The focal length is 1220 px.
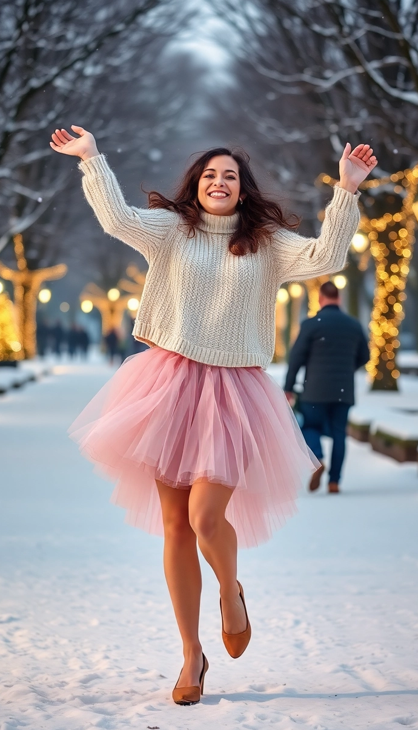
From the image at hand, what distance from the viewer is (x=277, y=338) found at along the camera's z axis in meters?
42.7

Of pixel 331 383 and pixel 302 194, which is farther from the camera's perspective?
pixel 302 194

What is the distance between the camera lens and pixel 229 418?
420 centimetres

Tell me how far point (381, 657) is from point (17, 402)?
17.3 metres

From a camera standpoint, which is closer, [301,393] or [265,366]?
[265,366]

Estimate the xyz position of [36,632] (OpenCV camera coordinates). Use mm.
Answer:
(-739, 1147, 5249)

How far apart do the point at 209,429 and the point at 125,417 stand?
302 mm

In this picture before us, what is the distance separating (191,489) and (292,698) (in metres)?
0.79

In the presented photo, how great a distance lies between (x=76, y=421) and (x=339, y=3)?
11.8 metres

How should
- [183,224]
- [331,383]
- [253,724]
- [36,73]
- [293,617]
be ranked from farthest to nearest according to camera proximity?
[36,73] > [331,383] > [293,617] > [183,224] > [253,724]

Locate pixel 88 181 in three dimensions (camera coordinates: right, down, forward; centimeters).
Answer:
(-42, -65, 429)

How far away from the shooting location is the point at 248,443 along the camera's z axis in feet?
13.8

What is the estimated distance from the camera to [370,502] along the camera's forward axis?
386 inches

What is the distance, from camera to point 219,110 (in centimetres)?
3992

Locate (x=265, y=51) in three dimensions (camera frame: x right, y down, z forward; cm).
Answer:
(113, -627, 2436)

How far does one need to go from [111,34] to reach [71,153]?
46.9ft

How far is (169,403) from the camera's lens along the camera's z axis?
418 cm

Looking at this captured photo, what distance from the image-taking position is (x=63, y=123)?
88.4 feet

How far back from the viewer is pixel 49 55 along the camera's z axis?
2305cm

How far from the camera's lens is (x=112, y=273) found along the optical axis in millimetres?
60795

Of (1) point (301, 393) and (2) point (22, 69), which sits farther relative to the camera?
(2) point (22, 69)

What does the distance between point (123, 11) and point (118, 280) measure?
38.7m

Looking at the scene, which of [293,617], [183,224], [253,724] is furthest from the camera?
[293,617]
